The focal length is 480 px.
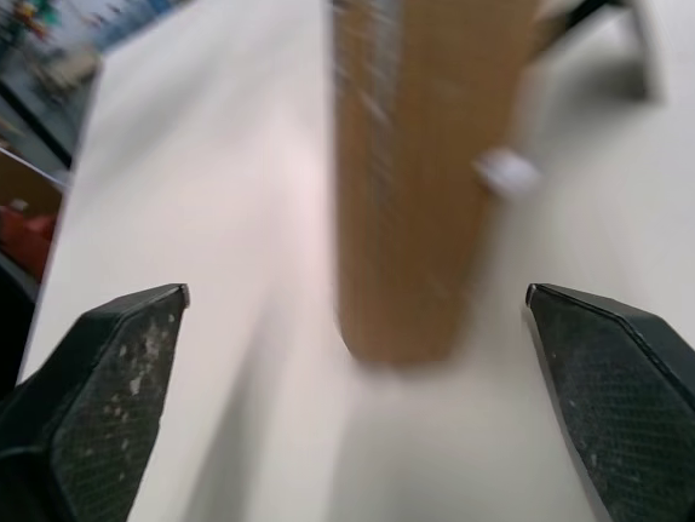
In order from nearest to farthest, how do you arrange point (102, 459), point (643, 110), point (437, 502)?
point (102, 459), point (437, 502), point (643, 110)

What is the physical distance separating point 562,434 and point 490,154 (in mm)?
56

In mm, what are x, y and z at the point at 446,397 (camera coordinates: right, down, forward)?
(22, 30, 106)

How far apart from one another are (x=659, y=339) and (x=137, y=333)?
0.077 meters

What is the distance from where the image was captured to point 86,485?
0.059 metres

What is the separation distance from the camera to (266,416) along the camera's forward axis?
0.397 feet

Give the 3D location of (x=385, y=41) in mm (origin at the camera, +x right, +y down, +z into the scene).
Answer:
(6, -36, 78)

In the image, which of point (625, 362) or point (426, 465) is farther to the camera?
point (426, 465)

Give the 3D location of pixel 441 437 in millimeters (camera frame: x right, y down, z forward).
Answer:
(20, 37, 100)

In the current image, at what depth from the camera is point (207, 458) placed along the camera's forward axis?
4.72 inches

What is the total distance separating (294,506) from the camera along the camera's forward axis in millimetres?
103

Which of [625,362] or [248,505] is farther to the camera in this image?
[248,505]

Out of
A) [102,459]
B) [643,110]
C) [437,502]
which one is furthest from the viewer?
[643,110]

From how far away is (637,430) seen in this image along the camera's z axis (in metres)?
0.068

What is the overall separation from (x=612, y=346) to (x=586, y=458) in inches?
0.87

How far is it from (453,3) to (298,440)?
95 millimetres

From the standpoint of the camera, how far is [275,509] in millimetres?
104

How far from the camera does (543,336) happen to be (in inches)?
3.73

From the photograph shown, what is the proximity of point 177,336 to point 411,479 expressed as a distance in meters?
0.056

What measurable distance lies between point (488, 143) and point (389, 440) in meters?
0.065

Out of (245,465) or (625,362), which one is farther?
(245,465)

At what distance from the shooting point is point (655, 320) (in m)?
0.072

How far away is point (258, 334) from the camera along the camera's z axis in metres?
0.140
